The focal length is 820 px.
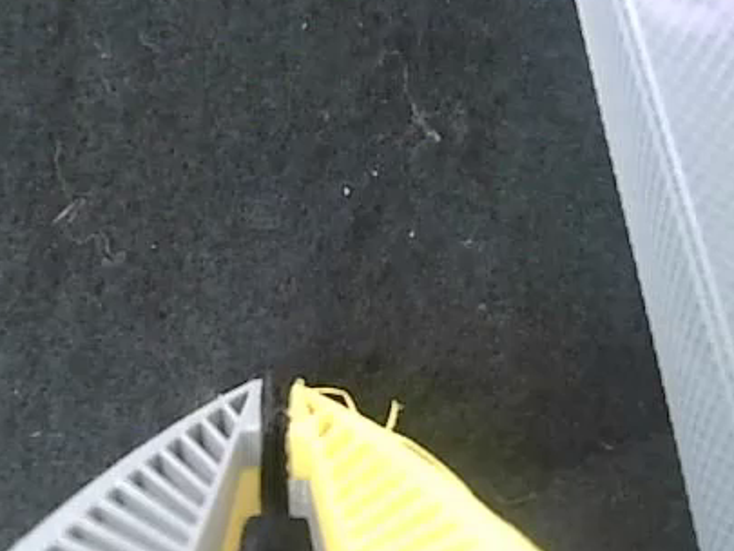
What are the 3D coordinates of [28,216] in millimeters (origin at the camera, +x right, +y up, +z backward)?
(-62, 11, -148)

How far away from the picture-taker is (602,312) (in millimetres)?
147

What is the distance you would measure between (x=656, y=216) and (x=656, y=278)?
1.1cm

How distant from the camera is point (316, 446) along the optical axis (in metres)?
0.115

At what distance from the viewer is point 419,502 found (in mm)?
102

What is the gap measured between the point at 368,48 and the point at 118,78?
0.154ft

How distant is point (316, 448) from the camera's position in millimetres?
115

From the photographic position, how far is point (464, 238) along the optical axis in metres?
0.147

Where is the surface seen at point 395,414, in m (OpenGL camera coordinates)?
(0.005, -0.024, -0.145)

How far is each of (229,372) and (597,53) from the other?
88mm

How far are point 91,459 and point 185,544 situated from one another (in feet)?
0.191

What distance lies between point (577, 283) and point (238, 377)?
6.2 centimetres

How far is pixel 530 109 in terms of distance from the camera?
5.89 inches

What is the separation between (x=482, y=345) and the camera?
0.146 meters

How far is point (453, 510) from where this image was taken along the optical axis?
0.100 metres

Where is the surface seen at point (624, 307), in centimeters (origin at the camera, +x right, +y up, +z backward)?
(4.5, -0.5, -14.7)

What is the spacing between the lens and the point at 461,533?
9.6 cm

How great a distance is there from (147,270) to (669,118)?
0.327 ft
